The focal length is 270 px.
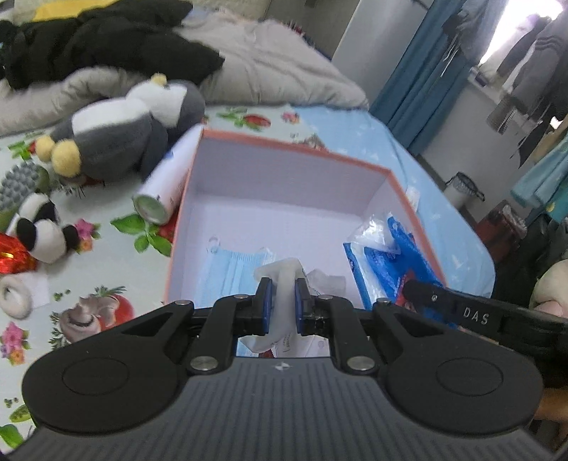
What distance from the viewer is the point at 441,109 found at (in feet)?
5.748

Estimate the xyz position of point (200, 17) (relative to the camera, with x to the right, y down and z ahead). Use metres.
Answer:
(-0.319, -0.794, 0.755)

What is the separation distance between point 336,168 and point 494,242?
4.824 feet

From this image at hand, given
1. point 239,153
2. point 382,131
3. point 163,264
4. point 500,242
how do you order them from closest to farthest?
point 163,264 < point 239,153 < point 382,131 < point 500,242

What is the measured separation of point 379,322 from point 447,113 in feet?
7.808

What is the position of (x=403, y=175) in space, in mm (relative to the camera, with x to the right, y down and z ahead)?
(331, -133, 674)

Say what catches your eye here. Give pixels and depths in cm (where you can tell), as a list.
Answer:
- whitish soft plastic packet (284,305)
- white can (167,184): 33.2 cm
- small panda plush (39,231)
- open box (391,177): 40.4 cm
- blue face mask (231,270): 33.5 cm
- white hair tie (14,298)

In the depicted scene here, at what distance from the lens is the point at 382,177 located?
414 millimetres

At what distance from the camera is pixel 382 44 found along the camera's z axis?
1634mm

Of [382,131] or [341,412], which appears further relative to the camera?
[382,131]

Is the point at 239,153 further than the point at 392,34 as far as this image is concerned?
No

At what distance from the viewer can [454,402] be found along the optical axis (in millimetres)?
38

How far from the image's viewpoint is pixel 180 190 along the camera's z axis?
13.96 inches

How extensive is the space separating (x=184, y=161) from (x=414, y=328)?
1.224 ft

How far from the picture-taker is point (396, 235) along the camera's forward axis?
232 millimetres

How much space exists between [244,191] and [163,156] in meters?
0.148

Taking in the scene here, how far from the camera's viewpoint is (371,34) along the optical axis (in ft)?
5.005

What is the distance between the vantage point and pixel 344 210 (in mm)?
470
